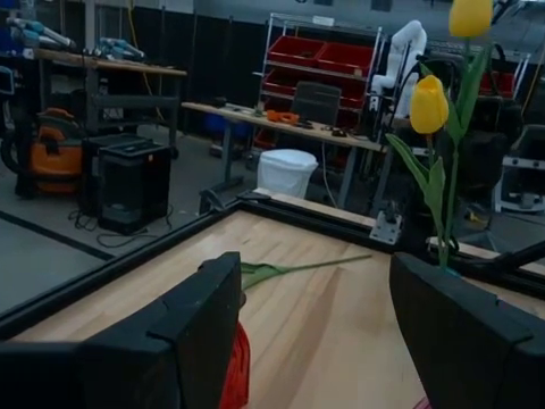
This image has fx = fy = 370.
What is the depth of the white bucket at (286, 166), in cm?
243.8
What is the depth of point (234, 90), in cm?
421.0
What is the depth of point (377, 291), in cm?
56.8
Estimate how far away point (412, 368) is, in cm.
41.8
